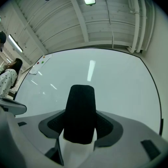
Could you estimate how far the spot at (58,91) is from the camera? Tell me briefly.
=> Somewhere near 21.4cm.
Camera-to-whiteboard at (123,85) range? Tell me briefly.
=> 19.9cm from the camera.
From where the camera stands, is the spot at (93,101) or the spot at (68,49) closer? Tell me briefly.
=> It's the spot at (93,101).
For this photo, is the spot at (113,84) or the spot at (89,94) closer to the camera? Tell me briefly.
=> The spot at (89,94) is the nearer one.
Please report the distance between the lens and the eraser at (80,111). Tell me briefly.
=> Looks like 8.2cm.
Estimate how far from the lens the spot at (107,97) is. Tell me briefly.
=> 18.2cm, roughly.
